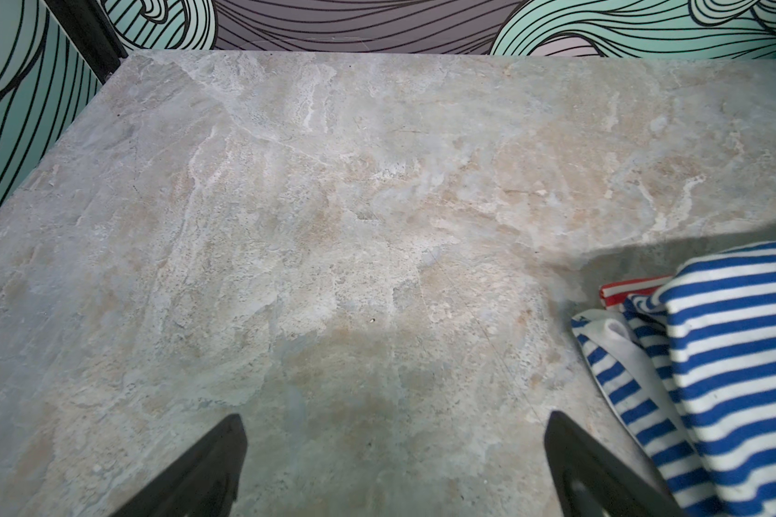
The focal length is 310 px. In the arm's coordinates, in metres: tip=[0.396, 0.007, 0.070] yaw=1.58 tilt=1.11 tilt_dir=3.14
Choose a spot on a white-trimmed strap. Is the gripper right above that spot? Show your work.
White-trimmed strap: at (631, 361)
Going straight down, the gripper lands at: (391, 452)
Gap right in the image ≈ 0.118 m
Gap up in the image ≈ 0.032 m
Image right, in the arm's axes = (cos(yaw), sin(yaw)) = (cos(1.58), sin(1.58)) = (-0.009, 1.000)
Image up, in the arm's axes = (-sin(yaw), cos(yaw)) = (-1.000, -0.009)
Move = gap right × image right + gap up × image up = 0.118 × (-0.009, 1.000) + 0.032 × (-1.000, -0.009) = (-0.033, 0.118) m
Target = tip + move = (0.396, 0.007) + (-0.033, 0.118) = (0.363, 0.125) m
Length of the move = √((-0.033)² + 0.118²) = 0.123 m
Lined up (within 0.02 m)? 0.123 ≥ 0.02, so no
